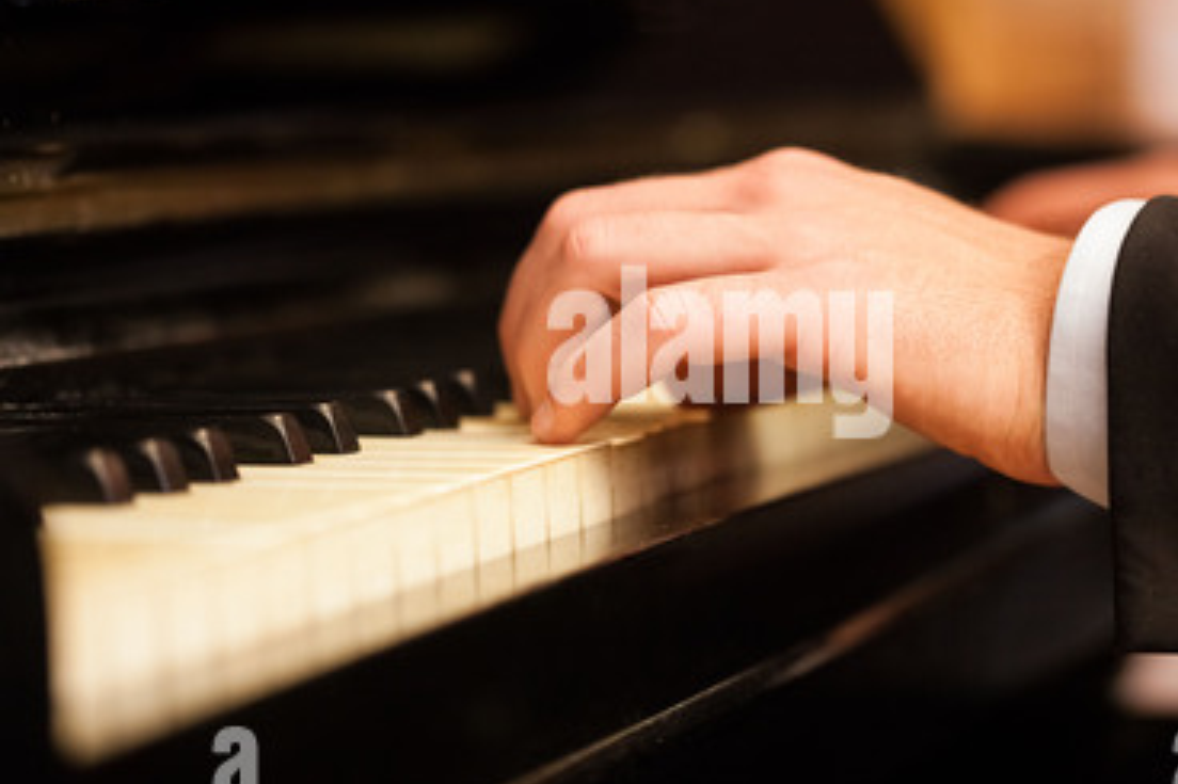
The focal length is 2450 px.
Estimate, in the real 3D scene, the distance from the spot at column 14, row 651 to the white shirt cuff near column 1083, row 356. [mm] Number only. 311
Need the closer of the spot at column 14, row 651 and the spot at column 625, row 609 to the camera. spot at column 14, row 651
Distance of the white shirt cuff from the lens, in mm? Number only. 693
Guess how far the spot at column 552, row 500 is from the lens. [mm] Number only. 658
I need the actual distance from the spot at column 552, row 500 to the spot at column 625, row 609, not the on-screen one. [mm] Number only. 38
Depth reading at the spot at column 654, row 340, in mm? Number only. 683
